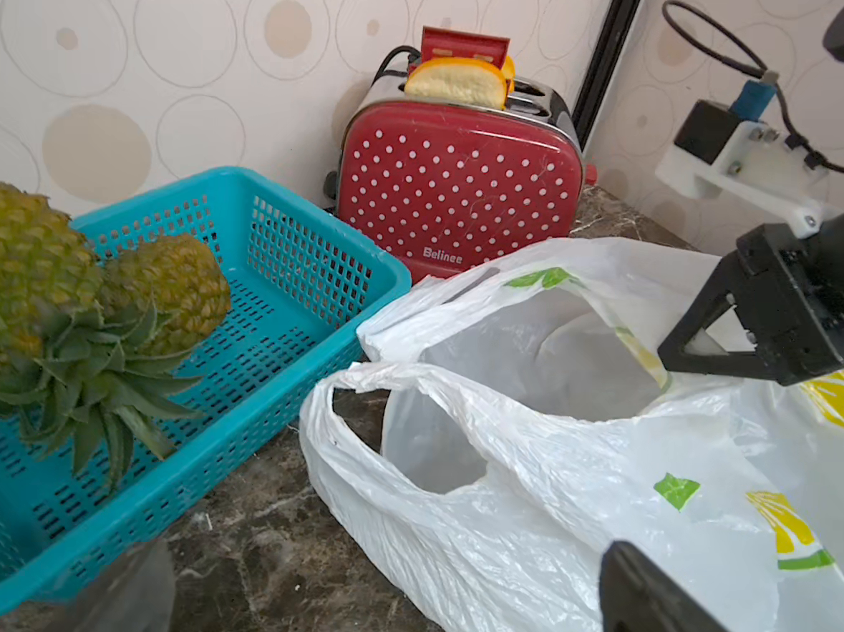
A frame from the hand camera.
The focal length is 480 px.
Input: If the red toaster were slid to the plastic bag at (760, 482), which way would it move in the image, down or up?
Output: down
Input: quick one: does the red toaster have to move left or right to line up with the gripper?
Output: left
Input: depth check: moving the red toaster to the plastic bag at (760, 482), does it go closer to the camera or farther from it?
Output: closer
Input: Quick one: in the image, is the red toaster right of the plastic bag at (760, 482) or left of it?
Output: left
